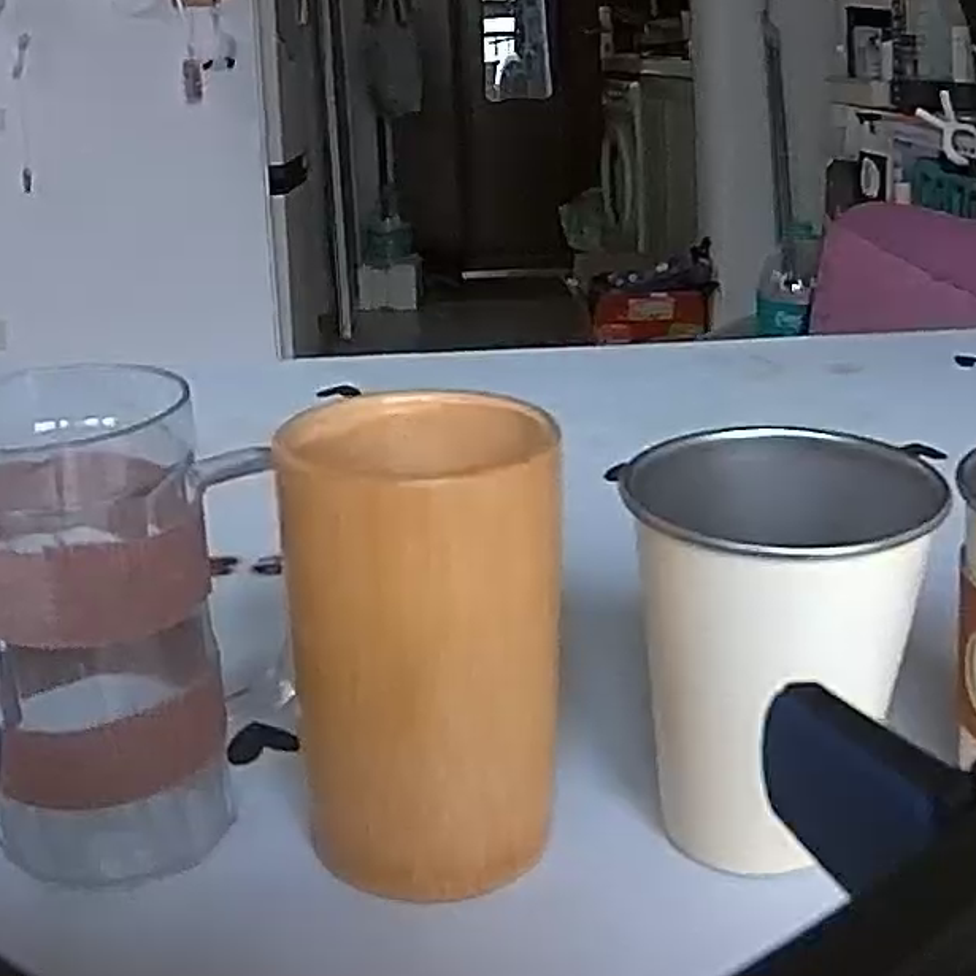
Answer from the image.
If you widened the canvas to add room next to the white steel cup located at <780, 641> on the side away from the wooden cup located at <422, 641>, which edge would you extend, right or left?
right
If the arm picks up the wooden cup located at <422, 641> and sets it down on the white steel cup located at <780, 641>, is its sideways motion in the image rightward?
yes
